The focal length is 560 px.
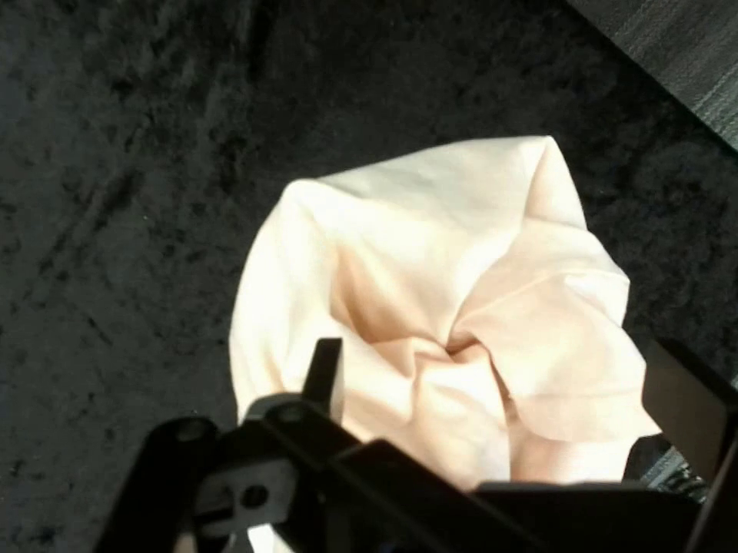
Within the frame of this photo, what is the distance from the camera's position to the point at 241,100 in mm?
269

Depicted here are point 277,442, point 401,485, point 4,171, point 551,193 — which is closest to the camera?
point 401,485

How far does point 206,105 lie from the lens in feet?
0.887

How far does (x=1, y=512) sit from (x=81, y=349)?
0.339 feet

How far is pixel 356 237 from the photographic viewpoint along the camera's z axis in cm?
23.3

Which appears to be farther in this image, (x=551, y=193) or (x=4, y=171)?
(x=4, y=171)

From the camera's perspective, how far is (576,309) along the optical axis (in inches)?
8.88

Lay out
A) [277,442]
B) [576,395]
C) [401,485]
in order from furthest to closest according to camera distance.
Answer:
1. [576,395]
2. [277,442]
3. [401,485]

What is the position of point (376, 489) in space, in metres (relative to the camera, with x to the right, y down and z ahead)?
(0.001, 0.032, 0.086)

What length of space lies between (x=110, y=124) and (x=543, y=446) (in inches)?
9.80

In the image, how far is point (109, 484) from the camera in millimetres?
306

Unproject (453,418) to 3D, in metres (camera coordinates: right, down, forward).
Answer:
(0.036, 0.060, 0.234)

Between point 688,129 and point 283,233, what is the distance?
0.643ft

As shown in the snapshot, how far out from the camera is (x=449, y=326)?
0.803 feet

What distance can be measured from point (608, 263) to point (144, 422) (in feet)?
0.796

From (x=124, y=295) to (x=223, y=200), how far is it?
70 millimetres

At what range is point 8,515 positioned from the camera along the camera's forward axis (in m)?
0.309

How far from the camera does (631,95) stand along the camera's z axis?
26.2 cm

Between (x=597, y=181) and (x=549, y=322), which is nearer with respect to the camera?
(x=549, y=322)

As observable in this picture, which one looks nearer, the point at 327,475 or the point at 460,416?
the point at 327,475

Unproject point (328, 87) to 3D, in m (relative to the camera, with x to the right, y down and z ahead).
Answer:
(-0.019, -0.089, 0.267)

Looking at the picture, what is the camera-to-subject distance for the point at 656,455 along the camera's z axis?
292mm

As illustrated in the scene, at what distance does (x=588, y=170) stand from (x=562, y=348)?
9.3 centimetres
